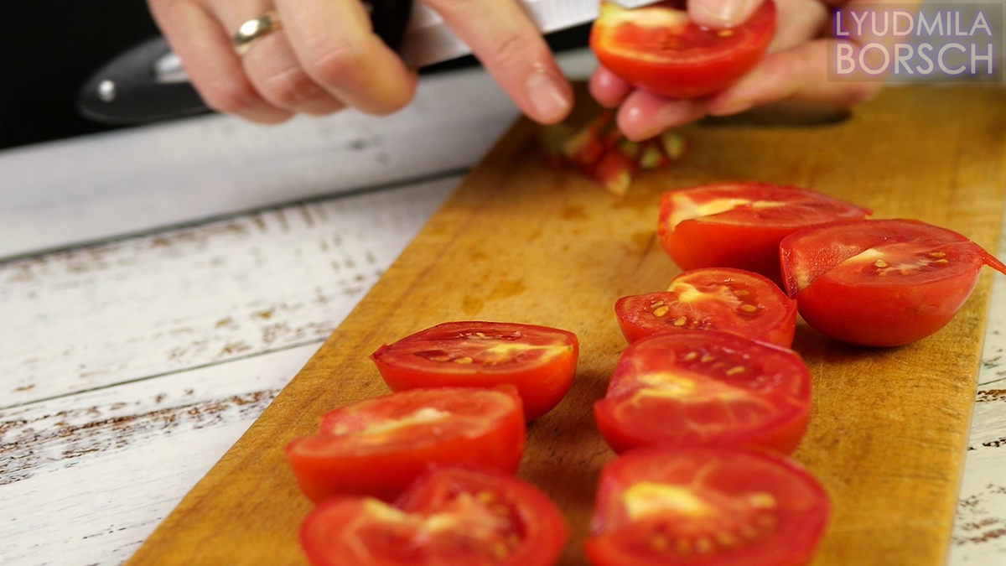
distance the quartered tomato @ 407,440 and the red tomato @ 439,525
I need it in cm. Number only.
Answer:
3.0
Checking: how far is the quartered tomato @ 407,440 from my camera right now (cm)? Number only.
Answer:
32.5
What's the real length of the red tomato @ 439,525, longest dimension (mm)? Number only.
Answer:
55
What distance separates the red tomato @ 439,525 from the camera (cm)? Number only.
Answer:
30.0
